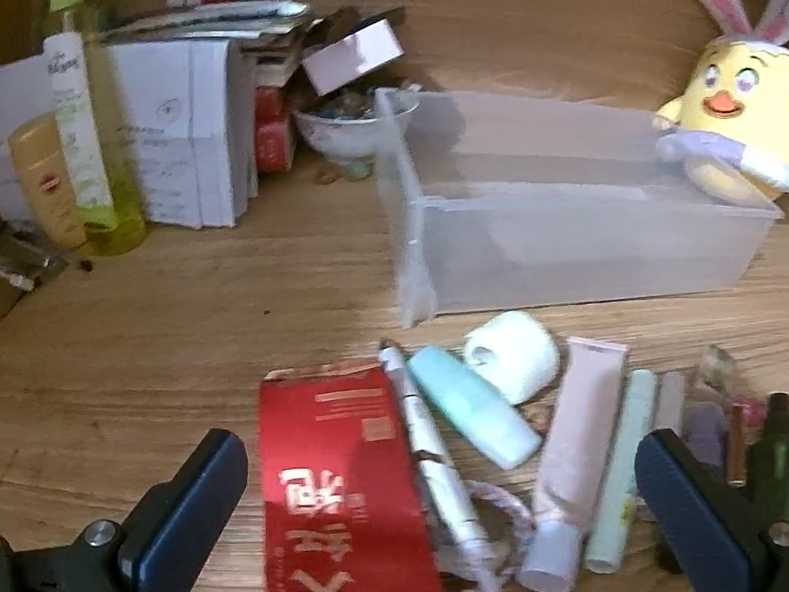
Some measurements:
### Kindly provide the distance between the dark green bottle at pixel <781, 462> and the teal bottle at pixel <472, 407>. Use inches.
5.7

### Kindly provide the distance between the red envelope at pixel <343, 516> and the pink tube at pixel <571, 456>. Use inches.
3.9

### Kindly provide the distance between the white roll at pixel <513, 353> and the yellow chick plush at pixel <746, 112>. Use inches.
13.6

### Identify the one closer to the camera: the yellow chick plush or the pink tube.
pink tube

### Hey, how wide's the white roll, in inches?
1.6

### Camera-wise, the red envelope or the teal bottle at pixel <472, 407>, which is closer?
red envelope

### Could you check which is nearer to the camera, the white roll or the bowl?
white roll

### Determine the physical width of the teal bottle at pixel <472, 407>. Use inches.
1.0

